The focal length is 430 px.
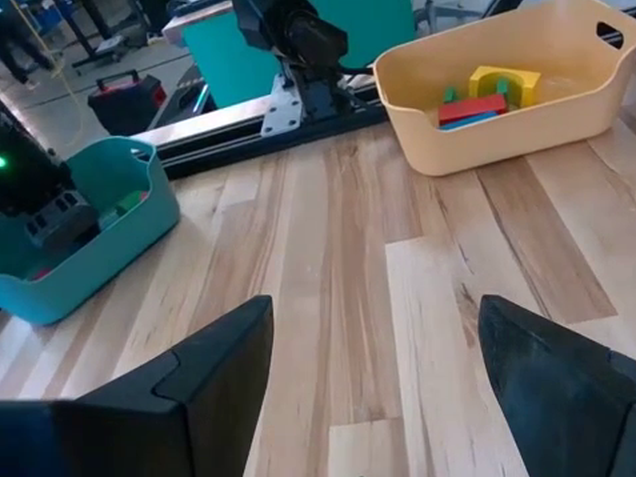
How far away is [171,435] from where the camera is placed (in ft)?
0.181

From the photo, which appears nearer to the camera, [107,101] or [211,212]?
[211,212]

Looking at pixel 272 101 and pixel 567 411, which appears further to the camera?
pixel 272 101

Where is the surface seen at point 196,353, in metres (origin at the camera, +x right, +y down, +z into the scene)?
(-0.020, 0.019, 0.073)

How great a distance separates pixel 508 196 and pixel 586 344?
291mm

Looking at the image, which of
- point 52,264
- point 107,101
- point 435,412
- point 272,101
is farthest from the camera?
point 107,101

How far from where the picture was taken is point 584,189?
0.320 meters

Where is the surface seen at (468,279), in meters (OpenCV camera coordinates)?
(0.105, 0.028, 0.296)

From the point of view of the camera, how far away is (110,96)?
118.08 inches

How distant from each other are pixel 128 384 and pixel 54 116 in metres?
4.270

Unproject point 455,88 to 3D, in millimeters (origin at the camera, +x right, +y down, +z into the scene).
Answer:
(144, -157, 446)

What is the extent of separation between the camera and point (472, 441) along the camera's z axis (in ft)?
0.717

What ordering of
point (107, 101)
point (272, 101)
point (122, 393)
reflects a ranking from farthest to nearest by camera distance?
point (107, 101) > point (272, 101) > point (122, 393)

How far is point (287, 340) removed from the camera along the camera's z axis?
0.310m

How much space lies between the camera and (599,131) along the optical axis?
34.9cm

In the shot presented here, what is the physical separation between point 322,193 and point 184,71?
357.6 cm

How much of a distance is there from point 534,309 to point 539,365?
0.681 feet

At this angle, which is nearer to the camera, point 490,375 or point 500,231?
point 490,375

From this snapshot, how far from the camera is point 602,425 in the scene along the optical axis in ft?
0.204

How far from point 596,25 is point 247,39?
331 millimetres

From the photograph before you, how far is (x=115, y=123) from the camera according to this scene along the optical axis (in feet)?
10.184

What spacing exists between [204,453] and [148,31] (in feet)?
16.353

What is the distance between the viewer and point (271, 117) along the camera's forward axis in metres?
0.547
